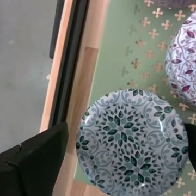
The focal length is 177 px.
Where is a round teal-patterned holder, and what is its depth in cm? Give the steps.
Position in the image: (133, 142)
Edges: (76, 142), (188, 142)
Size in pixels = 188 − 76 = 112 px
True size ≈ 5.5 cm
Depth = focal length × true size ÷ size in pixels = 177 × 5.5 ÷ 112 = 8.7 cm
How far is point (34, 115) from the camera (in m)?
1.194
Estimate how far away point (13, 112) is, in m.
1.220
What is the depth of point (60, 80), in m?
0.273
